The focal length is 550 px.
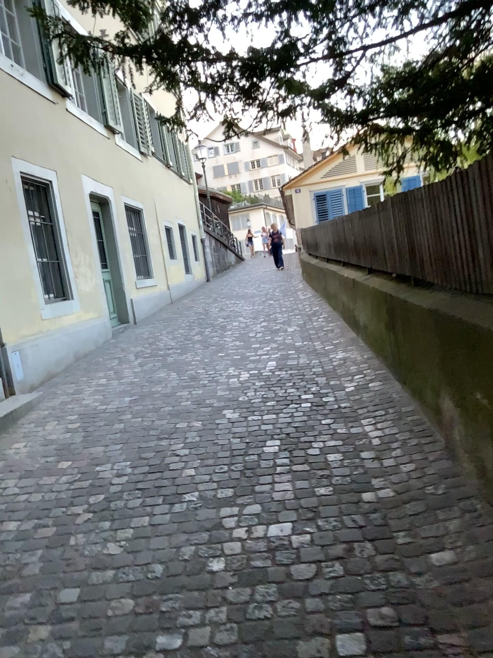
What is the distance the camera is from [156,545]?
8.02 feet

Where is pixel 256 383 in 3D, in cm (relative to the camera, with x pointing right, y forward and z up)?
(10, 482, -54)

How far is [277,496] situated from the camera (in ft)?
9.06

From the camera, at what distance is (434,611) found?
72.3 inches

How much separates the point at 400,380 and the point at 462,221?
5.53 ft

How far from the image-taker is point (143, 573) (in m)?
2.24

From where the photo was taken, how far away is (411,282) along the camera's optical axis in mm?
3801

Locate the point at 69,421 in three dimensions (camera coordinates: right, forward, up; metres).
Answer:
(-1.38, 4.31, -0.78)

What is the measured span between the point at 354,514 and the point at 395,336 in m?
1.84

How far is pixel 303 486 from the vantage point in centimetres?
283

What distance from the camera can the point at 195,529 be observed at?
8.32 feet

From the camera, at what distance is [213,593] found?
2064mm

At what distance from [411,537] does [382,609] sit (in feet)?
1.44

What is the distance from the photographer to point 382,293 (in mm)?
4273

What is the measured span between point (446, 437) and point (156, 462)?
168 cm

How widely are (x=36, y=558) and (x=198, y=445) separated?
4.30 feet

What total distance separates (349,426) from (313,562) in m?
1.42

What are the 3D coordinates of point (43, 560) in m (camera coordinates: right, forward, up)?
(-0.89, 2.41, -1.05)
